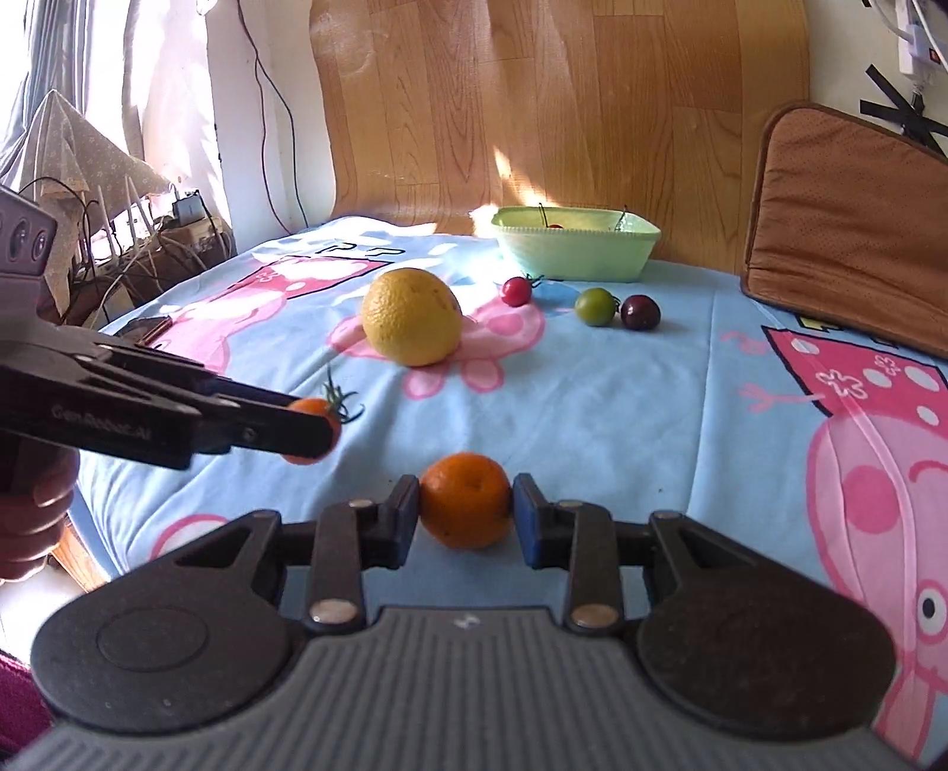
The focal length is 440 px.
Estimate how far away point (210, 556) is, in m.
0.071
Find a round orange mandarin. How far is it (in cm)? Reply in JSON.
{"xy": [466, 500], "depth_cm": 13.6}
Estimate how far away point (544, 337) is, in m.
0.308
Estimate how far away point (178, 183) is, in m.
0.773
